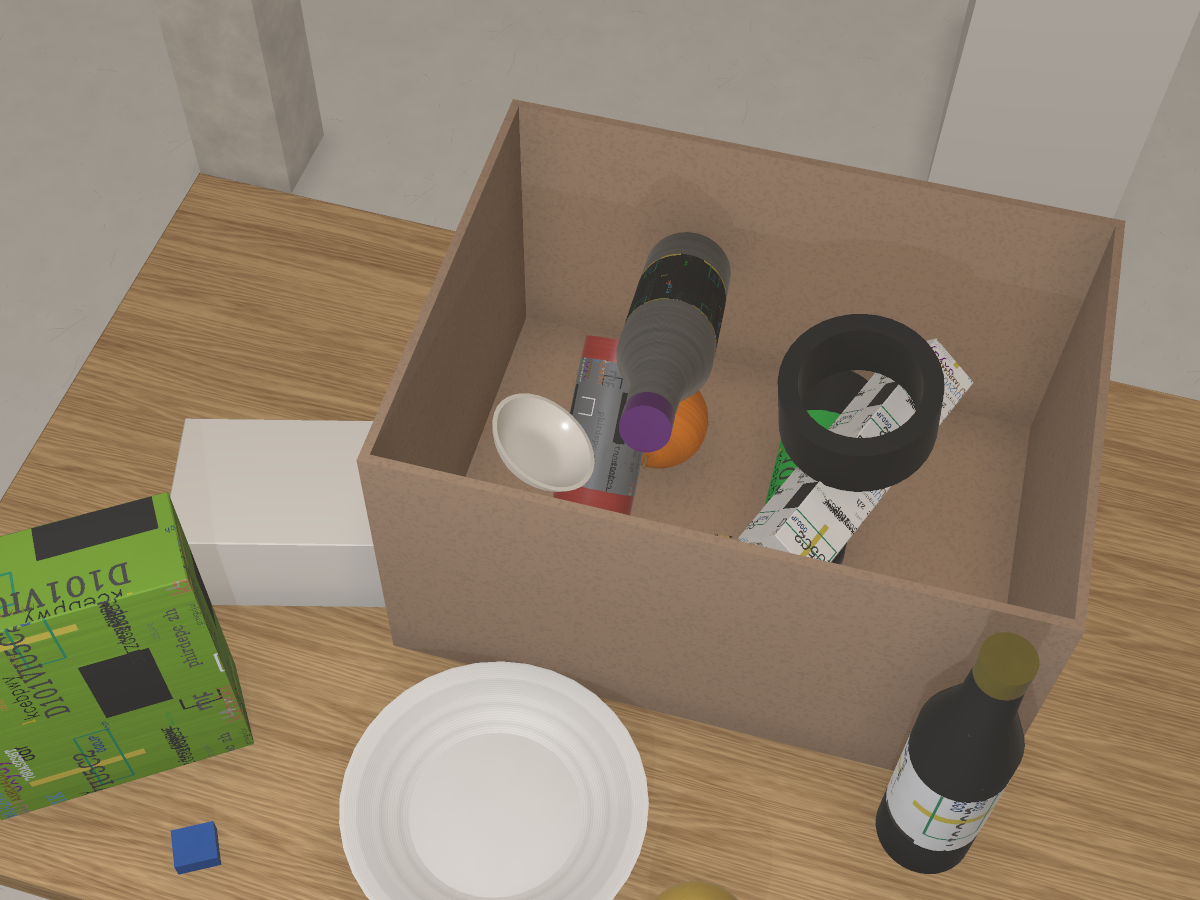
Does the camera see the bowl at (542, 443) at a greater distance than the point at (1116, 364)? Format: JSON
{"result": false}
distance camera the block at (195, 847)
(in metres) Format: JSON
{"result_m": 0.94}
Camera-to-plate at (494, 791) range in metres? Format: JSON
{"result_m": 0.98}
Depth to the point at (630, 114), please. (in metres) Format: JSON
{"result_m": 2.44}
Quick one: the point at (396, 95) or the point at (884, 754), which is farther out from the camera? Format: JSON
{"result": "point at (396, 95)"}
From where this photo was taken, how far away is the point at (214, 637) in metres? Format: JSON
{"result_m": 0.90}
How far is the point at (478, 121) from me, looking through this camera in metres? Format: JSON
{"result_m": 2.43}
